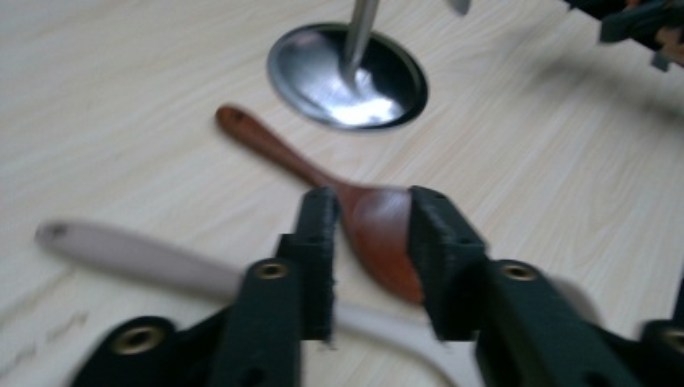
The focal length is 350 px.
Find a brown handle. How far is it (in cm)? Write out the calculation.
Pixel: (237, 124)
Edge pixels: (217, 111), (336, 183)
Span in the image = sqrt((336 - 217)^2 + (183 - 111)^2) = 139 px
True span: about 10.1 cm
Distance from the camera = focal length * true span / span in the image = 350 * 10.1 / 139 = 25.4 cm
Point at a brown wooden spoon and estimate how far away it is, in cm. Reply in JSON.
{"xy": [376, 205], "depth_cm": 23.0}
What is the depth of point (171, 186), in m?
0.226
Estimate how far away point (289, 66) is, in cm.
30.3
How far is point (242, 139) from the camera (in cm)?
24.6
